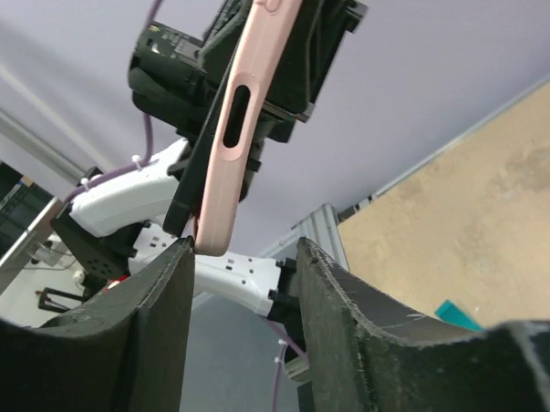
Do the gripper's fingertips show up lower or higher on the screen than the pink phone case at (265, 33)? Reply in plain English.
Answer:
In the picture, the gripper's fingertips appear lower than the pink phone case at (265, 33).
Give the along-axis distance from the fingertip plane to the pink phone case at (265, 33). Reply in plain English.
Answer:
The pink phone case at (265, 33) lies ahead of the gripper tips, along the gripper axis, by 3.0 centimetres.
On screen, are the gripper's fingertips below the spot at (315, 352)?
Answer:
No.
